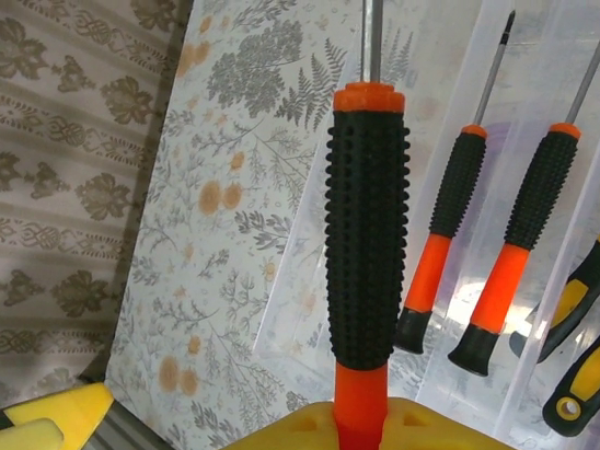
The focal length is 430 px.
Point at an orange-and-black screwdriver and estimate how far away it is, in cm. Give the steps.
Pixel: (544, 177)
Edges: (525, 177), (559, 191)
Apparent size = √((559 − 525)² + (191 − 177)²) = 37 px
Actual size ≈ 1.3 cm
Distance = focal length × actual size / apparent size = 430 × 1.3 / 37 = 15.1 cm
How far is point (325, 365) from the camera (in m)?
0.346
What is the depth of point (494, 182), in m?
0.284
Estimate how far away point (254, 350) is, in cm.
39.7
